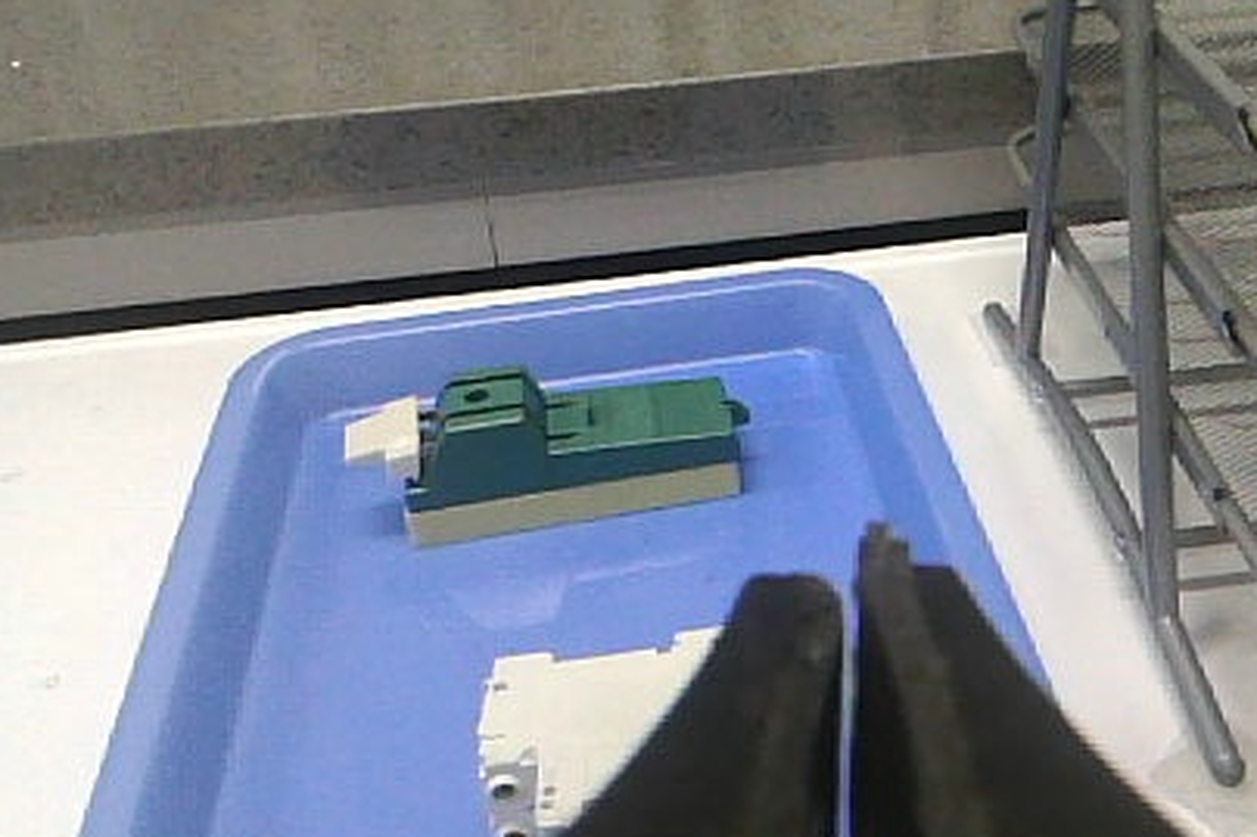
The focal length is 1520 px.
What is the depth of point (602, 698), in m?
0.425
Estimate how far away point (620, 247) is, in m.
0.728
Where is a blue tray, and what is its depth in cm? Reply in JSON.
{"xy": [287, 835], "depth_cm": 43.4}
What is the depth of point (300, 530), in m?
0.559
